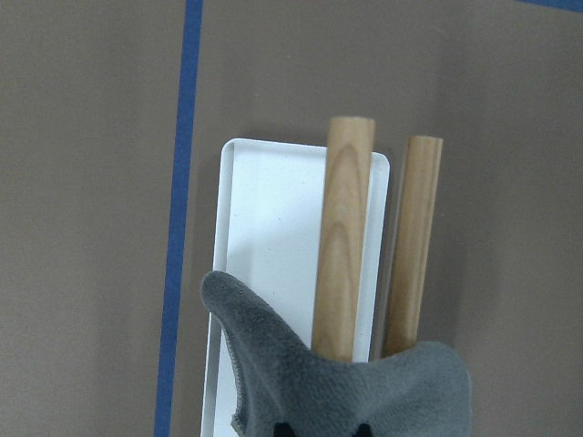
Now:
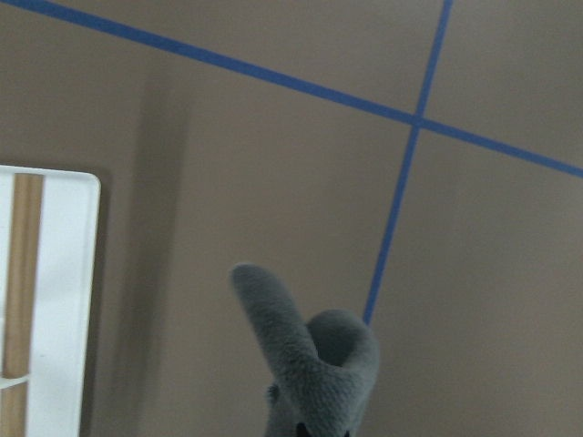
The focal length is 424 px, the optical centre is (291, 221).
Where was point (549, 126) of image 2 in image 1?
out of view
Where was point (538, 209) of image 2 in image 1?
out of view
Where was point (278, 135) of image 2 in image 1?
[573, 84]
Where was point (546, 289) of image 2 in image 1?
out of view
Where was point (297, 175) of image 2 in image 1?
out of view
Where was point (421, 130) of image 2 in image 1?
out of view
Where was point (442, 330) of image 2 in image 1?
out of view
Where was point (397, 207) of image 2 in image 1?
out of view
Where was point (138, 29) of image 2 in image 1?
out of view
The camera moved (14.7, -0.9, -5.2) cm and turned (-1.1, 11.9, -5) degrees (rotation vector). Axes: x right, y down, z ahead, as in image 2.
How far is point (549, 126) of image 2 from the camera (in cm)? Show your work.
Same point in image 1: out of view, so can't triangulate
Depth ~ 46.7 cm
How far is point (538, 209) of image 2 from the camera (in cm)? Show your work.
Same point in image 1: out of view, so can't triangulate
Depth ~ 48.0 cm
